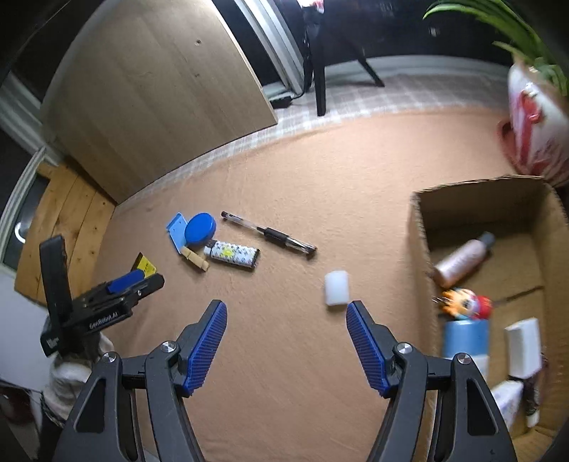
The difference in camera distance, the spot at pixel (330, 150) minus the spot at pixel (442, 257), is 10.8 centimetres.
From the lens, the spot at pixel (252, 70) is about 27.0 centimetres away.
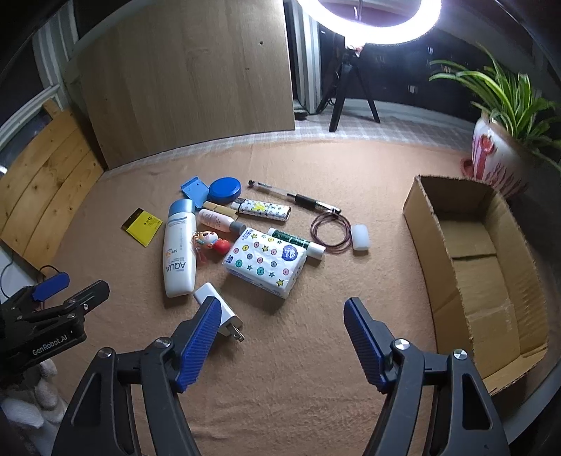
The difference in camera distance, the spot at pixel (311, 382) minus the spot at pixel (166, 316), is -5.0 centimetres.
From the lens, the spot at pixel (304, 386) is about 17.1 centimetres away.
